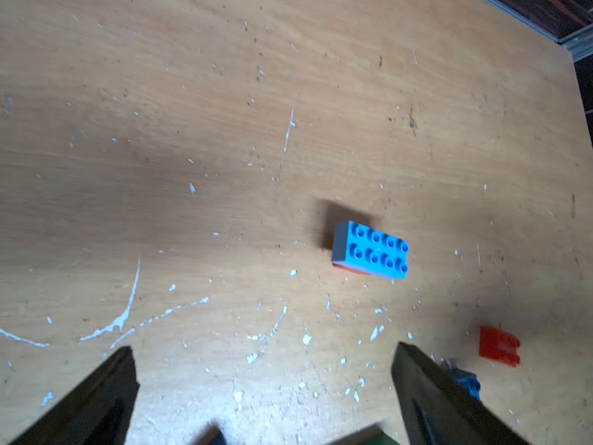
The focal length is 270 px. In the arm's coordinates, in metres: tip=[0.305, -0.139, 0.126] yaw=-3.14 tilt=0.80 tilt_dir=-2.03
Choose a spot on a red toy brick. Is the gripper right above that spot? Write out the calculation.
Red toy brick: at (500, 345)
Going straight down, the gripper lands at: (192, 312)
Offset right in the picture ≈ 0.327 m
Offset up in the picture ≈ -0.046 m
Picture right, in the arm's axes = (cos(yaw), sin(yaw)) = (cos(-3.14), sin(-3.14)) = (-1.000, -0.002)
Picture up, in the arm's axes = (-sin(yaw), cos(yaw)) = (0.002, -1.000)
Move = offset right × picture right + offset up × picture up = 0.327 × (-1.000, -0.002) + (-0.046) × (0.002, -1.000) = (-0.327, 0.045) m
Goal = tip + move = (0.305, -0.139) + (-0.327, 0.045) = (-0.022, -0.094) m
Distance to move = √((-0.327)² + 0.045²) = 0.330 m
Lined up (within 0.02 m)? 0.330 ≥ 0.02, so no
